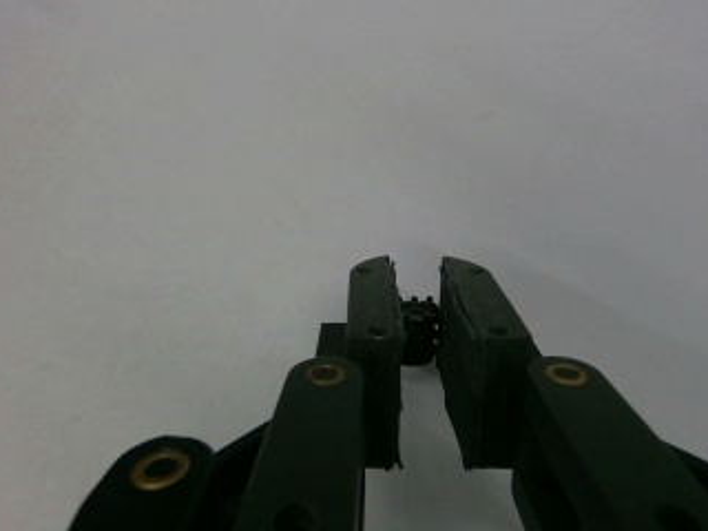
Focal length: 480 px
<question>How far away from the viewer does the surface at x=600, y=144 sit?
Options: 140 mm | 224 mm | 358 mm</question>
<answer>140 mm</answer>
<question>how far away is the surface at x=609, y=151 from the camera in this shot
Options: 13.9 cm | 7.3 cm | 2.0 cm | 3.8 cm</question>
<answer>13.9 cm</answer>
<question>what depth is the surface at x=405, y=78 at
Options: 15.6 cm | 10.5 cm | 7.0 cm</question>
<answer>15.6 cm</answer>
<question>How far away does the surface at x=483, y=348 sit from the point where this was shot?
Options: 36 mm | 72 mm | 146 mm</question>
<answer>72 mm</answer>
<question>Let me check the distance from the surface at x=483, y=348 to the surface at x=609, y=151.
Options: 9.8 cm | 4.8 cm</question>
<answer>9.8 cm</answer>
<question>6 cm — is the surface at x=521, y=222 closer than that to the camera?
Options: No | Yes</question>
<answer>No</answer>
